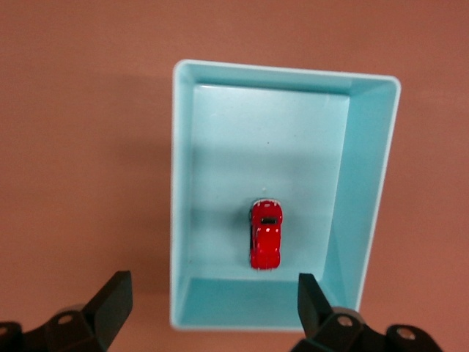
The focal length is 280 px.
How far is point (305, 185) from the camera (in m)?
0.425
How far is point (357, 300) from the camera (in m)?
0.356
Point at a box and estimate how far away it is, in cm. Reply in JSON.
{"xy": [370, 184], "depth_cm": 34.7}
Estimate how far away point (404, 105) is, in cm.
40.8
